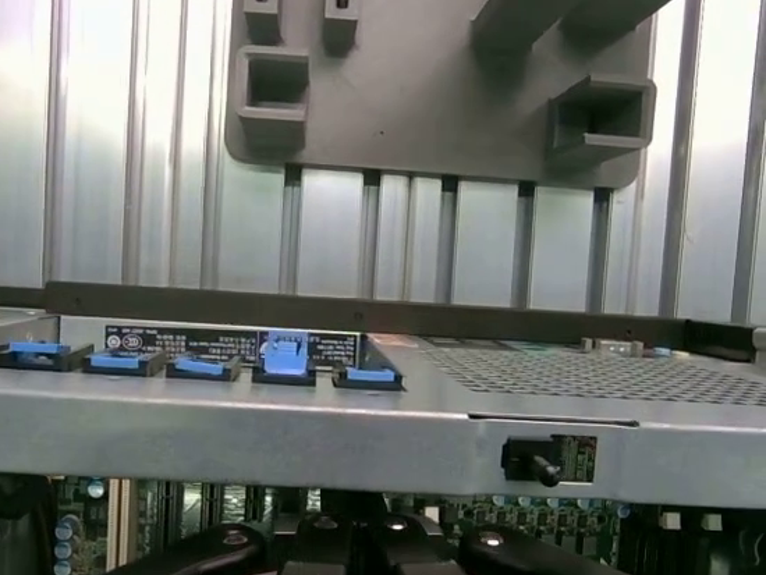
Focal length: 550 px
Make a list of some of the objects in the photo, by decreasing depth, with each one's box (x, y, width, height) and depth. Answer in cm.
- green circuit board: [444, 496, 181, 69]; 26.7 cm
- blue plastic latch: [263, 331, 46, 45]; 14.2 cm
- blue plastic latch: [345, 368, 51, 15]; 13.2 cm
- blue plastic latch: [10, 341, 60, 14]; 13.2 cm
- blue plastic latch: [174, 356, 50, 20]; 13.1 cm
- blue plastic latch: [89, 354, 50, 15]; 12.9 cm
- black plastic knob: [529, 455, 32, 32]; 10.3 cm

